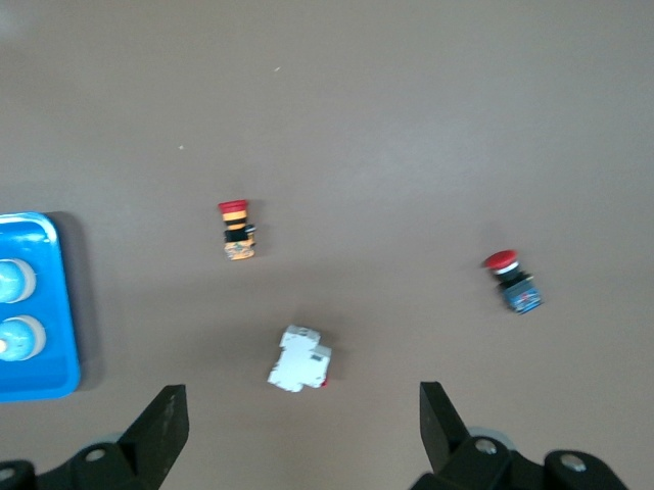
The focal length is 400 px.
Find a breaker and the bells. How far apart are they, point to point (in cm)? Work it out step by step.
Breaker: at (299, 360), depth: about 51.9 cm
Bells: at (12, 281), depth: about 54.1 cm
Difference across the image: about 41.1 cm
Depth difference = 54.1 - 51.9 = 2.2 cm
Distance = sqrt(difference across the image^2 + depth difference^2) = sqrt(41.1^2 + 2.2^2) = 41.2 cm
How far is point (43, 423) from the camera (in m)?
0.594
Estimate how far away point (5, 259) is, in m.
0.551
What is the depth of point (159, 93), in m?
0.533
